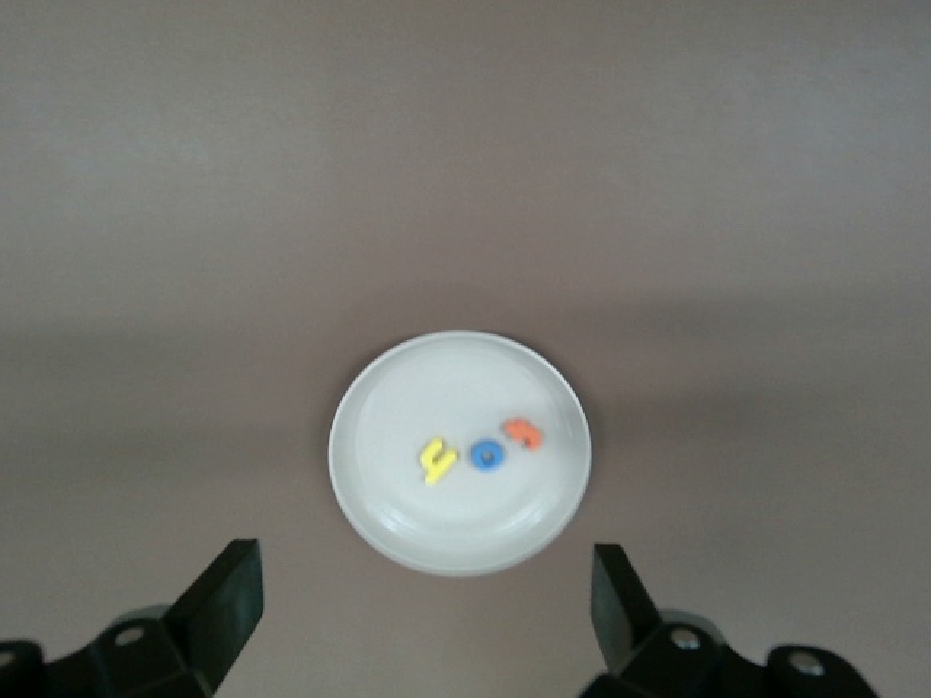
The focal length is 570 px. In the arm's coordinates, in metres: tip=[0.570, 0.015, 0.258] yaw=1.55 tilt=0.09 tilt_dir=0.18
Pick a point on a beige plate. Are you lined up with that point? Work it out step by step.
Beige plate: at (364, 508)
Where the gripper would land: (444, 358)
Gap right in the image ≈ -0.066 m
Gap up in the image ≈ -0.119 m
Image right, in the arm's axes = (cos(yaw), sin(yaw)) = (cos(1.55), sin(1.55)) = (0.021, 1.000)
Image up, in the arm's axes = (-sin(yaw), cos(yaw)) = (-1.000, 0.021)
Move = gap right · image right + gap up · image up = -0.066 · (0.021, 1.000) + (-0.119) · (-1.000, 0.021) = (0.118, -0.068) m
Target = tip + move = (0.570, 0.015) + (0.118, -0.068) = (0.688, -0.053) m
Distance to move = √(0.118² + (-0.068)²) = 0.136 m
Lined up (within 0.02 m)? 0.136 ≥ 0.02, so no
